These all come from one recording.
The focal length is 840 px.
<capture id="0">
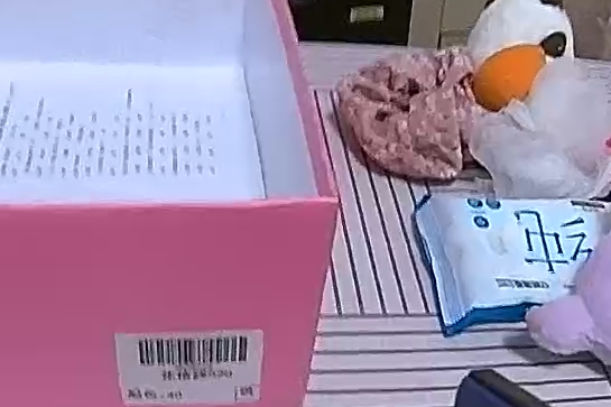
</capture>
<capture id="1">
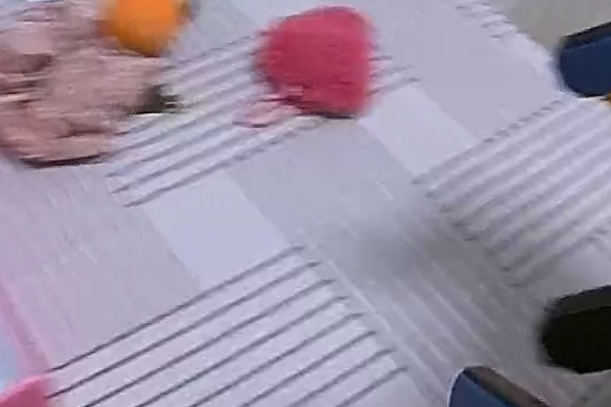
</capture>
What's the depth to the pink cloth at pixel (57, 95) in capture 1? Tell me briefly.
Approximately 39.8 centimeters.
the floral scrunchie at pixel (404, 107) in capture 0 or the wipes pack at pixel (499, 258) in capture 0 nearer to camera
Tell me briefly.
Going with the wipes pack.
